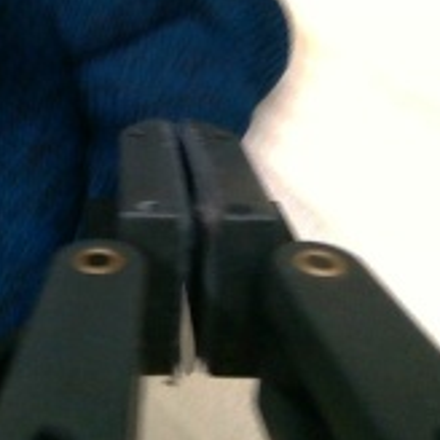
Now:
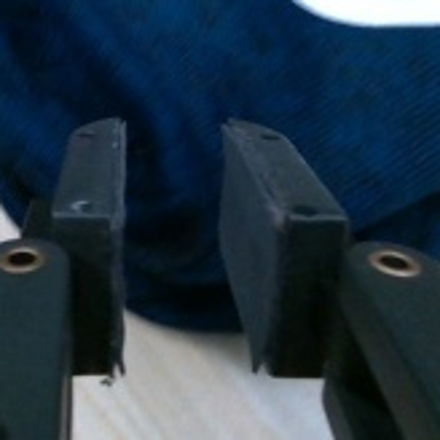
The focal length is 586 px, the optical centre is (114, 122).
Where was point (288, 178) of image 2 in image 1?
on the gripper
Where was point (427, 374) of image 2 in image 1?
on the gripper
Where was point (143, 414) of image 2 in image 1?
out of view
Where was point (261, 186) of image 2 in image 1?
on the gripper
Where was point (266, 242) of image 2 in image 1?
on the gripper
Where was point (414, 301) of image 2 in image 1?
on the gripper
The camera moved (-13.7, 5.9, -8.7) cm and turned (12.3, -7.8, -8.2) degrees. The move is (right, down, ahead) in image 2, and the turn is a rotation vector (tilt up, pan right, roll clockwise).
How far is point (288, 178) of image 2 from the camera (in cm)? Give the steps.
Same point in image 1: it moves with the camera, so can't triangulate
Estimated depth ≈ 8.0 cm
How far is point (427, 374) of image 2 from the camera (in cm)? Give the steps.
Same point in image 1: it moves with the camera, so can't triangulate
Estimated depth ≈ 5.2 cm
